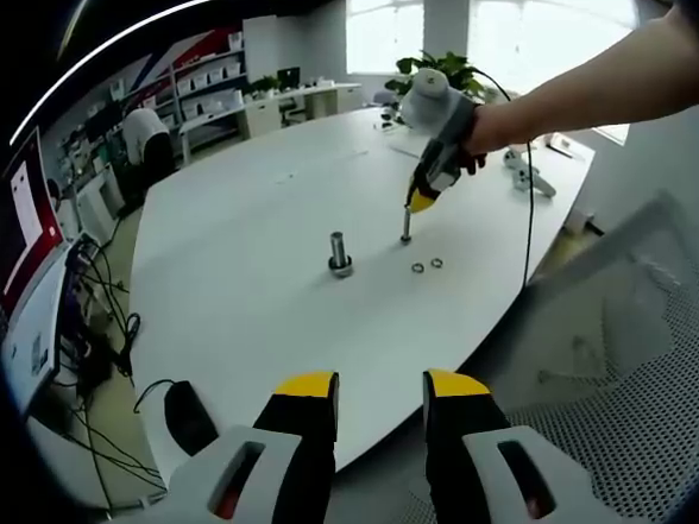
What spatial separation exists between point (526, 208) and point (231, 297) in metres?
0.628

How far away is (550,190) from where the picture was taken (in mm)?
488

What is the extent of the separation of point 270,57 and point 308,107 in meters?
1.964

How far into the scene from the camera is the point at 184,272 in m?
0.411

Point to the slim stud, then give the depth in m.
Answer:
(405, 227), 0.396 m

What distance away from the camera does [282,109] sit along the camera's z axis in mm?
3776

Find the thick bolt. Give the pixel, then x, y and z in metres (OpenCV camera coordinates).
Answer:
(339, 253), at (-0.014, -0.011, 0.348)

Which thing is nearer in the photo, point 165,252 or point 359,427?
point 359,427

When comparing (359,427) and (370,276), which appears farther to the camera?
(370,276)

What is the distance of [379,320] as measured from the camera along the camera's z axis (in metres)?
0.313

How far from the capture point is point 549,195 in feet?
1.637

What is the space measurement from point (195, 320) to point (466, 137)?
17.69 inches

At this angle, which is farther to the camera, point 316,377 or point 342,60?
point 342,60

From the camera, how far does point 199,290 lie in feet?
1.233

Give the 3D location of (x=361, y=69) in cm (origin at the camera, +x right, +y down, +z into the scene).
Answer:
(10.3, -302.4, 311.4)

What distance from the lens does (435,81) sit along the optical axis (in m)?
0.195

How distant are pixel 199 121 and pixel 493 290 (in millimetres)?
3274

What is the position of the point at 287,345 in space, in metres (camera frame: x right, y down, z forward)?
(-0.080, 0.104, 0.299)

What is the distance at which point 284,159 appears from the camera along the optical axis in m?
0.744
